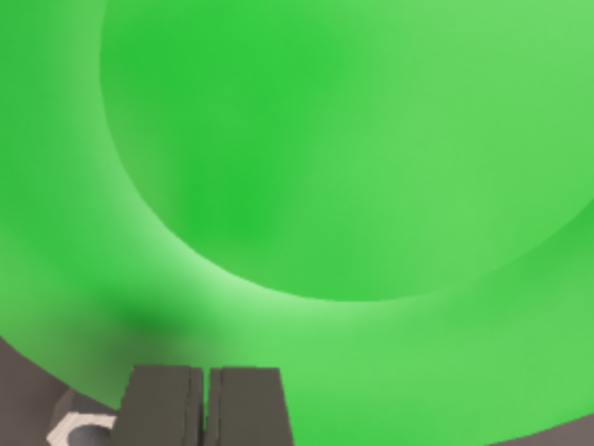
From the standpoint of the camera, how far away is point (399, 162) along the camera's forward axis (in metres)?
0.119

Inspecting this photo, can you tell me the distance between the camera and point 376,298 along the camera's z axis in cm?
13.8

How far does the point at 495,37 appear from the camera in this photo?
0.349ft

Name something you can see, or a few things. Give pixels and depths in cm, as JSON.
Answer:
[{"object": "plate", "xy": [380, 20], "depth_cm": 10.3}, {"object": "nut", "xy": [81, 438], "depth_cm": 15.5}]

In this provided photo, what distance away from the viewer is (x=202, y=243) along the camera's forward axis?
0.126 m

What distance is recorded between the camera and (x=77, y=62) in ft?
0.332
